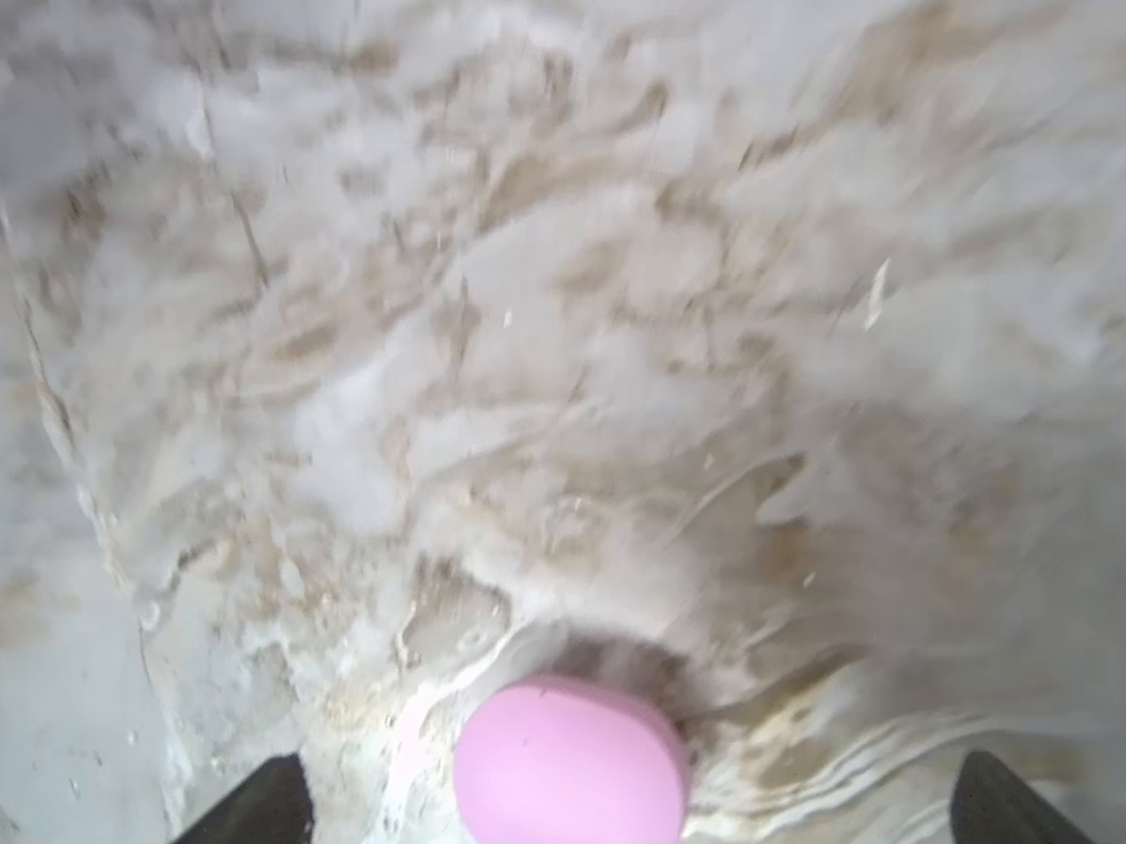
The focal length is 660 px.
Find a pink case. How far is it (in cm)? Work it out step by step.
Pixel: (569, 785)
Opposite edges: (454, 756), (687, 811)
Span in pixels = sqrt((687 - 454)^2 + (811 - 756)^2) = 239 px
Physical span: about 6.3 cm
Depth = focal length * physical span / span in pixels = 660 * 6.3 / 239 = 17.4 cm
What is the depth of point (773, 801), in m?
0.172
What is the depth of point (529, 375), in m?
0.204
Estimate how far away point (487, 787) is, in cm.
17.2
